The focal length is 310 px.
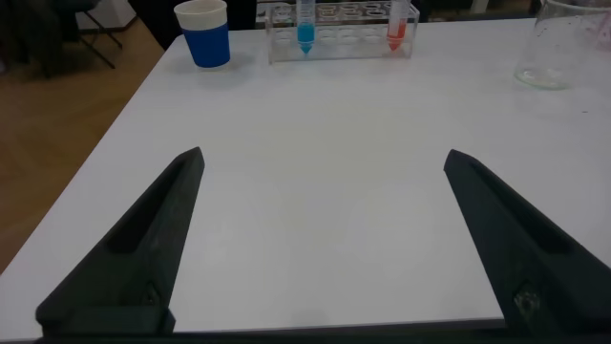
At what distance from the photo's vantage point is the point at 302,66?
0.503 metres

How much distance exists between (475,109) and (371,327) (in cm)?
32.0

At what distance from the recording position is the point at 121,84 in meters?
1.982

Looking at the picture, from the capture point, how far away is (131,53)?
2.335 m

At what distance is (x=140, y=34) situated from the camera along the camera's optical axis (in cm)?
261.7

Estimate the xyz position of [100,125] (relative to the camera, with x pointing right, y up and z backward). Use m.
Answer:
(-1.075, 0.244, -1.653)

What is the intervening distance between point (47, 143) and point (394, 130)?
183.2cm

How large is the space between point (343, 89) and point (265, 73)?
0.427ft

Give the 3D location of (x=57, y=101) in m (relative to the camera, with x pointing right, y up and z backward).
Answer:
(-1.466, 0.418, -1.848)

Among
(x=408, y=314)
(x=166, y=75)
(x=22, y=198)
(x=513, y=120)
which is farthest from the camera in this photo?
(x=22, y=198)

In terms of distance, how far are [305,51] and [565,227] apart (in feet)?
1.353

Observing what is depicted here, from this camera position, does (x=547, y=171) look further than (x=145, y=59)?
No

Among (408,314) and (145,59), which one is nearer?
(408,314)

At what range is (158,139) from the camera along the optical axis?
0.367 m

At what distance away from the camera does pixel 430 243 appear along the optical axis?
252mm

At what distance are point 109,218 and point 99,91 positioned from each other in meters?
2.043

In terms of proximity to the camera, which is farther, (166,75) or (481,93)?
(166,75)

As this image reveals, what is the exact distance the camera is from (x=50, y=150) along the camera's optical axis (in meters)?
1.510

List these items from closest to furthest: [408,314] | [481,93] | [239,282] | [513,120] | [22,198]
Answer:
[408,314] → [239,282] → [513,120] → [481,93] → [22,198]

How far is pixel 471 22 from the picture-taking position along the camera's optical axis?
2.079 ft

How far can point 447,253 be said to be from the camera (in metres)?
0.244

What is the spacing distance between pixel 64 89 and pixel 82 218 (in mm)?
2198

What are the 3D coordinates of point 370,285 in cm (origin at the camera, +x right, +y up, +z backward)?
(5.3, -8.4, -22.7)
